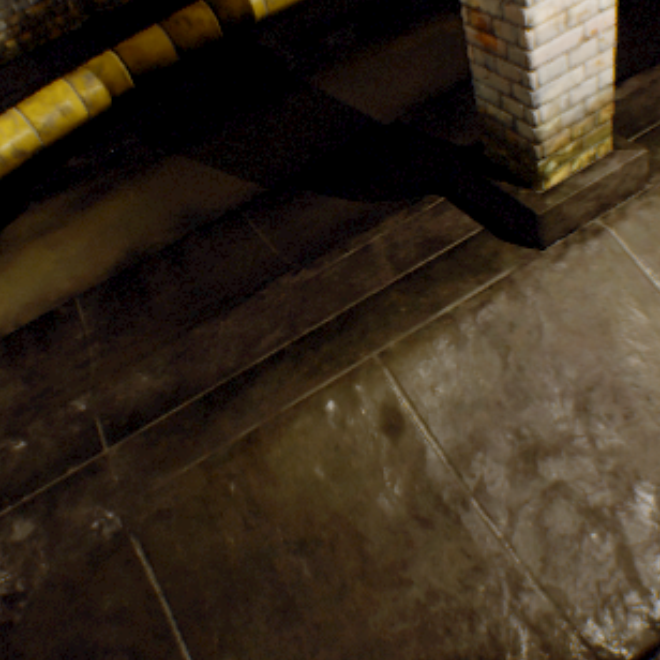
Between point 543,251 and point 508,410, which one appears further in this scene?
point 543,251

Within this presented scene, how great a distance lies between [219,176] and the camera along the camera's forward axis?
206 inches

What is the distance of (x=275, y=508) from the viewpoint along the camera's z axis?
293 centimetres

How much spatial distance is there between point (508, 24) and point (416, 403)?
63.3 inches

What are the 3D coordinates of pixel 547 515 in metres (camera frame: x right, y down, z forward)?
(0.83, 0.69, 2.85)

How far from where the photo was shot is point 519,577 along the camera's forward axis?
2752mm

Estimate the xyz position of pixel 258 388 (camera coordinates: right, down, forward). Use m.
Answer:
(-0.34, 0.25, 3.18)

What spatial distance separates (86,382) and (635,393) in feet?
8.63

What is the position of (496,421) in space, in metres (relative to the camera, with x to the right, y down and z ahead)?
(0.69, 0.36, 3.03)

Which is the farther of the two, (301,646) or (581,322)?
(581,322)

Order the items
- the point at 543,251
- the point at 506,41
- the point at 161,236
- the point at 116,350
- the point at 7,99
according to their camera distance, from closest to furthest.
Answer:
the point at 506,41
the point at 543,251
the point at 116,350
the point at 161,236
the point at 7,99

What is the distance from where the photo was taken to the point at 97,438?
323 centimetres

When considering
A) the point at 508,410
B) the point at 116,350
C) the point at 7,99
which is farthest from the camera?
the point at 7,99

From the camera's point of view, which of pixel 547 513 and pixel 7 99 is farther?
pixel 7 99

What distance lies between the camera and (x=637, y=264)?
10.6 ft

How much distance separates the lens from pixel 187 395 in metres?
3.26

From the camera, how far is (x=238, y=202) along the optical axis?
4.94 m

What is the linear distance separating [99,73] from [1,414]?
10.3 feet

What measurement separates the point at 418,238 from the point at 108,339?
6.35 ft

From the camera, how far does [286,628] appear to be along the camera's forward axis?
2.78 metres

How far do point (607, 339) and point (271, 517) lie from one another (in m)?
1.64

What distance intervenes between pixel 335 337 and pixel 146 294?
63.3 inches

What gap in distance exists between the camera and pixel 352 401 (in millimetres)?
3040
